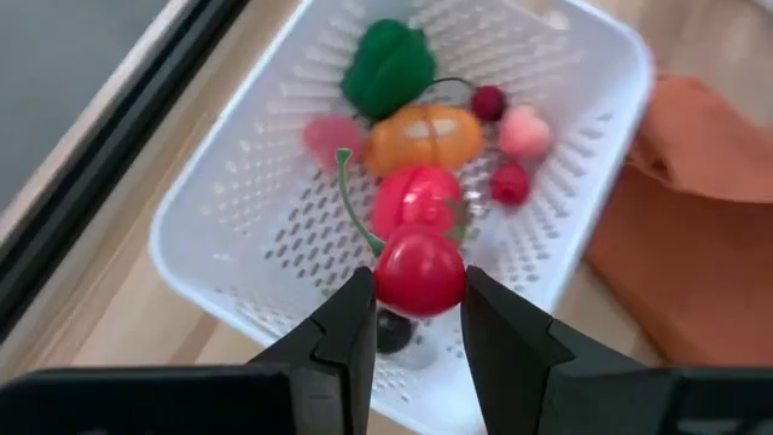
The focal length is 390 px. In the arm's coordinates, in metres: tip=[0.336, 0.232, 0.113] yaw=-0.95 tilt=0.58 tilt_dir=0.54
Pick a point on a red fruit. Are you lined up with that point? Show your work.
Red fruit: pixel (509, 183)
Going straight down, the gripper lands at: (425, 289)
Offset right in the picture ~ 0.065 m
Offset up in the picture ~ 0.068 m
Picture right, in the arm's axes = (cos(yaw), sin(yaw)) = (cos(-0.95), sin(-0.95)) = (0.582, -0.813)
Picture up, in the arm's axes = (-sin(yaw), cos(yaw)) = (0.813, 0.582)
Move = offset right * picture right + offset up * picture up = 0.065 * (0.582, -0.813) + 0.068 * (0.813, 0.582) = (0.093, -0.013) m
Goal = tip + move = (0.336, 0.232) + (0.093, -0.013) = (0.429, 0.219) m
Length of the move = sqrt(0.093**2 + (-0.013)**2) = 0.094 m
Lined up (within 0.02 m)? 0.094 >= 0.02, so no
